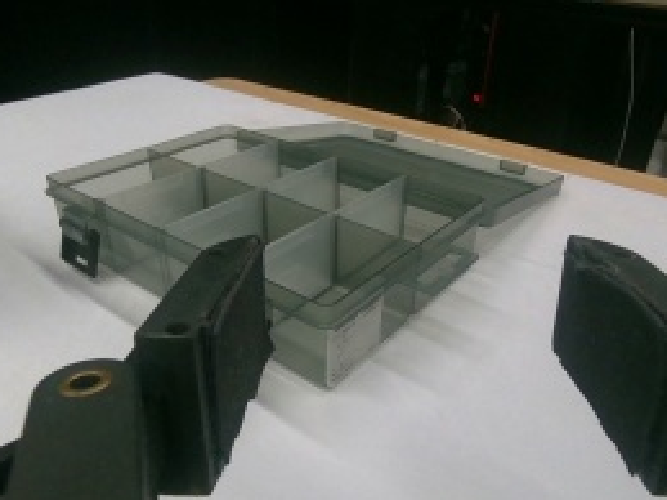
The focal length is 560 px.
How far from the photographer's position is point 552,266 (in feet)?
1.013

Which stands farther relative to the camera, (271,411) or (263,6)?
(263,6)

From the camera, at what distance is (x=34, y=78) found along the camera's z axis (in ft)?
4.015

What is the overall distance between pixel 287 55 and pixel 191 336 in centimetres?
152.0

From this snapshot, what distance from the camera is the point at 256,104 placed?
1.935 ft

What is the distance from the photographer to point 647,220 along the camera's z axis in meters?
0.363

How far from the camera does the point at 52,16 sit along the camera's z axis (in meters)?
1.210

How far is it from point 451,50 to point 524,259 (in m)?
1.870

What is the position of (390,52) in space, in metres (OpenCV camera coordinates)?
(0.146, -0.500, 1.426)

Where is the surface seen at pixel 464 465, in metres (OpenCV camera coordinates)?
(0.046, 0.075, 0.191)

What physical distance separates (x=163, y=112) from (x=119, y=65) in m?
0.931

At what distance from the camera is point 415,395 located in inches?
8.71

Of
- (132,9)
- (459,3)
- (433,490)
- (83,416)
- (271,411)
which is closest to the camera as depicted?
(83,416)

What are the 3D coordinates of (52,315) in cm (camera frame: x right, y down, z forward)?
(-13.0, 3.1, 26.7)

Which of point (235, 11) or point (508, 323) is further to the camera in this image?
point (235, 11)

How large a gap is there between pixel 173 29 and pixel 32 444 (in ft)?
5.314

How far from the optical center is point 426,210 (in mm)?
314

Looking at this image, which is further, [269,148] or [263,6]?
[263,6]

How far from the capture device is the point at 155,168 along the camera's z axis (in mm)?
347

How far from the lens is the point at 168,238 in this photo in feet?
0.811

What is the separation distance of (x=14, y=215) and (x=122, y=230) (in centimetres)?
13.5

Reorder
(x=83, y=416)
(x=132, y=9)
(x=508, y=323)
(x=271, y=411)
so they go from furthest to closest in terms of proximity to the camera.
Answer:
(x=132, y=9) → (x=508, y=323) → (x=271, y=411) → (x=83, y=416)

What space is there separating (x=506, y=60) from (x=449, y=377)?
5.397 feet
